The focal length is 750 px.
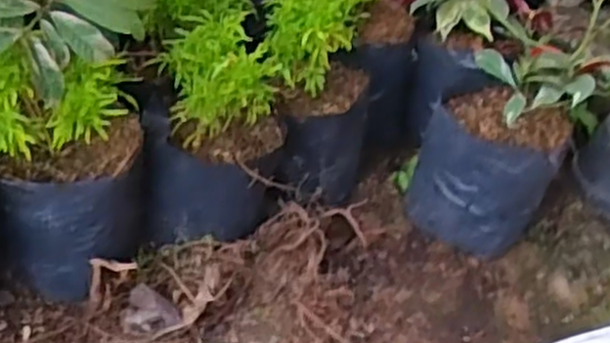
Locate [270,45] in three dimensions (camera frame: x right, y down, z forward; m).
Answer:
(-0.038, -0.137, 0.816)

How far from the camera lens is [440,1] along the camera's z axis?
0.901 meters

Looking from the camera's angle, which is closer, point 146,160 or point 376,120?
point 146,160

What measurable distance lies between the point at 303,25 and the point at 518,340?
0.405 m

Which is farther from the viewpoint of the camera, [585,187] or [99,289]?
[585,187]

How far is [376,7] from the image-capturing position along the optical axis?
100.2 centimetres

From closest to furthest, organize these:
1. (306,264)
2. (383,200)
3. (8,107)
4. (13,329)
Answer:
(8,107), (13,329), (306,264), (383,200)

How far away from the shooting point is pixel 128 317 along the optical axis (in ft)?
2.426

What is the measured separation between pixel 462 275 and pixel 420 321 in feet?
0.295

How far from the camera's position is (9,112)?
622mm

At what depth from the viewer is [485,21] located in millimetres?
834

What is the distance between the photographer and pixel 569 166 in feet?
3.272

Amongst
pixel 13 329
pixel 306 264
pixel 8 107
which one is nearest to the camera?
pixel 8 107

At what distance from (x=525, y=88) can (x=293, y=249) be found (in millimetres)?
301

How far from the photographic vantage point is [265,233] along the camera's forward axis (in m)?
0.817

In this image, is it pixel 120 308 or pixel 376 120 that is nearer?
pixel 120 308

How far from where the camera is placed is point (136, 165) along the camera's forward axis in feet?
2.386

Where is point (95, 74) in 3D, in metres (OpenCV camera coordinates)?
(-0.181, -0.084, 0.643)

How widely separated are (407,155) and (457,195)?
0.565ft

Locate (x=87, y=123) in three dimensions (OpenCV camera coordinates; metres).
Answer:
(-0.187, -0.041, 0.641)

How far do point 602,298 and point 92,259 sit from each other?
564 mm

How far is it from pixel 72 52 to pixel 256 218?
0.292 m

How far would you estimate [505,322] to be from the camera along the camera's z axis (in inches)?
32.31
